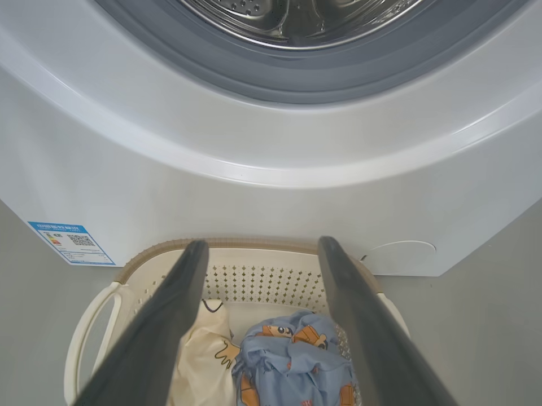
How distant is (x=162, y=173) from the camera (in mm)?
269

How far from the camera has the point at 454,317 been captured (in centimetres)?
44.1

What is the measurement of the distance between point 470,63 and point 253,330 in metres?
0.347

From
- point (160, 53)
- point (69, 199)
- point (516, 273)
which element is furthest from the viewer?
point (516, 273)

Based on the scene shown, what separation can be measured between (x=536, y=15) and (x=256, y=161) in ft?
0.795

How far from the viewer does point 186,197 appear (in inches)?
11.71

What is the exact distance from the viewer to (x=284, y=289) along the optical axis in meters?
0.401

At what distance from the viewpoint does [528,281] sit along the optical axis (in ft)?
1.616

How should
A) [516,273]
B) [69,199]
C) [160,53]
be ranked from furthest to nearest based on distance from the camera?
1. [516,273]
2. [69,199]
3. [160,53]

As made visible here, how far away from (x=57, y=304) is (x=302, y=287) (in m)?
0.359

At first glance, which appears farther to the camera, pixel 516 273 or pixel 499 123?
pixel 516 273

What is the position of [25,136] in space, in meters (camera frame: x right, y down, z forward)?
(-0.208, -0.057, 0.226)

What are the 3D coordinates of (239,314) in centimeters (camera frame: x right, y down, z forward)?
(-4.9, 16.7, 41.8)

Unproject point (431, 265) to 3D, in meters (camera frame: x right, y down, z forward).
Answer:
(0.254, 0.101, 0.448)

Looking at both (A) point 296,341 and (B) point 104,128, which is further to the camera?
(A) point 296,341

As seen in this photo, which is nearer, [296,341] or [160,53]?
[160,53]

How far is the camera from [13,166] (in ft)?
0.825

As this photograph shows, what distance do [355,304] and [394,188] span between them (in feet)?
0.801

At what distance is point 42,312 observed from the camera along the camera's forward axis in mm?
392

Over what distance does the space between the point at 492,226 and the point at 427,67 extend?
0.261 m

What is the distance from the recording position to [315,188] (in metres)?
0.291

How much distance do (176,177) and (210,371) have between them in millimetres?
207

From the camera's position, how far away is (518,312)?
0.452 metres
